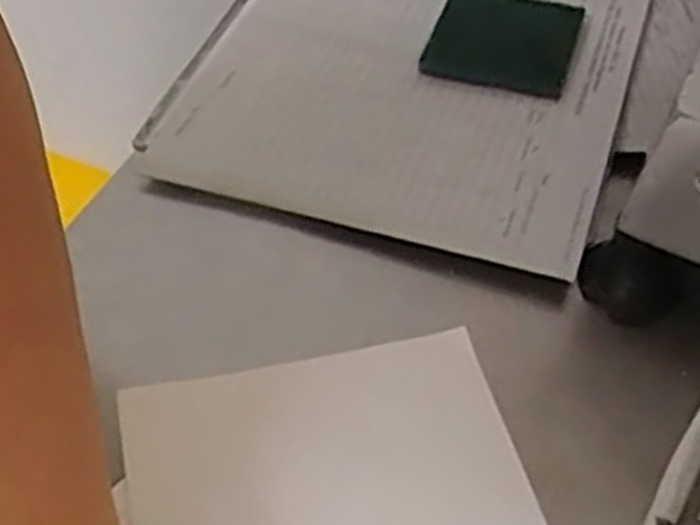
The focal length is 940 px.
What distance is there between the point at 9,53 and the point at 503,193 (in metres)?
0.225

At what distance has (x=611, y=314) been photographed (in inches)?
16.07

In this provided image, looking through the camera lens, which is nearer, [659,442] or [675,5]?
[659,442]

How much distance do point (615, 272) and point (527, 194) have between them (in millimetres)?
57

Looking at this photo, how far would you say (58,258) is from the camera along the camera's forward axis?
308mm

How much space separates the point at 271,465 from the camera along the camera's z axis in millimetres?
349

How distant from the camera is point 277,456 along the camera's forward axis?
352 millimetres

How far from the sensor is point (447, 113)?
1.538 ft

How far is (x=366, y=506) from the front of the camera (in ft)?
1.116

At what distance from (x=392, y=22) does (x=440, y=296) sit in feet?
0.603

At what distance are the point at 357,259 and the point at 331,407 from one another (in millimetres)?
85

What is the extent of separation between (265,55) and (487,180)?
146mm

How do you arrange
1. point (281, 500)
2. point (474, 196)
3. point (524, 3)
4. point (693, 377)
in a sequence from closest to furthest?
point (281, 500) < point (693, 377) < point (474, 196) < point (524, 3)

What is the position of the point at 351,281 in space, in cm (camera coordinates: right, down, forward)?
(0.1, 0.8, 42.1)

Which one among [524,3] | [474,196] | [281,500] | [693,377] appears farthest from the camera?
[524,3]

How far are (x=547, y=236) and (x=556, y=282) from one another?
0.021m

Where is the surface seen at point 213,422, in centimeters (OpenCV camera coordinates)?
(-5.1, 6.0, 35.6)

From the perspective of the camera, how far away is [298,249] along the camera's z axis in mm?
430

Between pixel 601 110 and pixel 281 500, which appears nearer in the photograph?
pixel 281 500

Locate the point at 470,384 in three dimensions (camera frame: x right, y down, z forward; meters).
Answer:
(0.047, 0.048, 0.368)

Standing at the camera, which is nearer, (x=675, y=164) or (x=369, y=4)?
(x=675, y=164)

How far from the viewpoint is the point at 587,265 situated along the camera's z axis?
0.408 m

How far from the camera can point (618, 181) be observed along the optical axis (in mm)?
458
